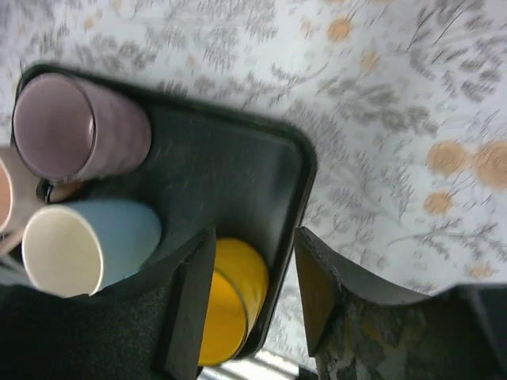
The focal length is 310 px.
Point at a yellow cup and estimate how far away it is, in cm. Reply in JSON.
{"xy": [230, 301], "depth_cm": 22.9}
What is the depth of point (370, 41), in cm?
26.4
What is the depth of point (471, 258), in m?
0.262
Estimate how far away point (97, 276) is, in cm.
25.3
